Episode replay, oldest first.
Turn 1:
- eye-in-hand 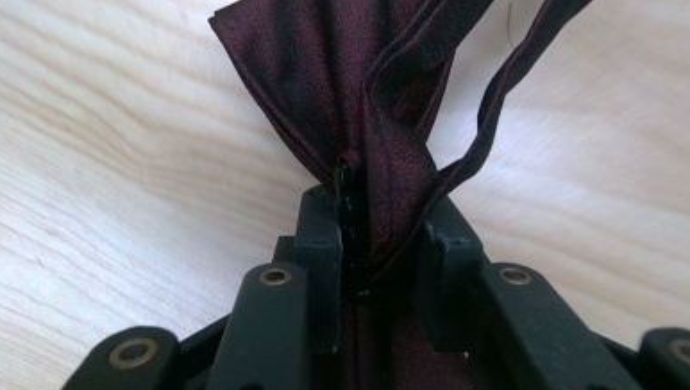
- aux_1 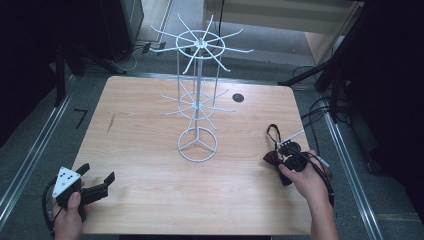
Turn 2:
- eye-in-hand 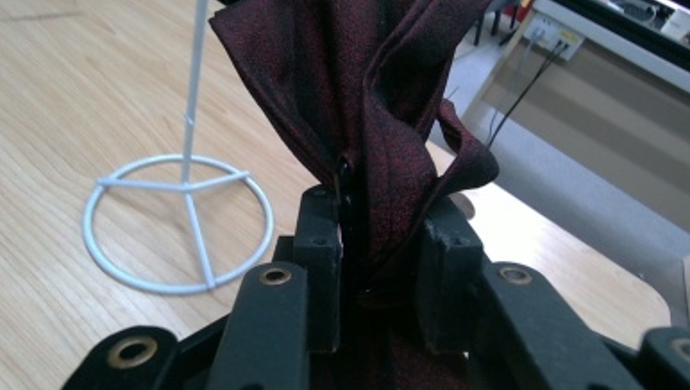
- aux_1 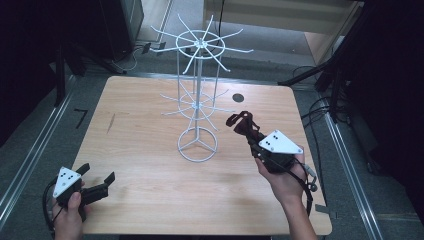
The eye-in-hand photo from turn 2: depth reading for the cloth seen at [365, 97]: 90 millimetres
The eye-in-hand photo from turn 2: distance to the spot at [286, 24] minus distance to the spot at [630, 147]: -1187 millimetres
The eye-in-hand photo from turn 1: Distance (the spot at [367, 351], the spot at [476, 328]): 31 millimetres
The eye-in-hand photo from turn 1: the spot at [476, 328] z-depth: 74 millimetres
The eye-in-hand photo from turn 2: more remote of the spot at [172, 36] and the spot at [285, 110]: The spot at [172, 36]
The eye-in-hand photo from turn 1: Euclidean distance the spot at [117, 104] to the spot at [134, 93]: 7 millimetres
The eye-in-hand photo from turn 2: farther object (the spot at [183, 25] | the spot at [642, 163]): The spot at [642, 163]
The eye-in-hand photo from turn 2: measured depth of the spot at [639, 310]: 399 millimetres
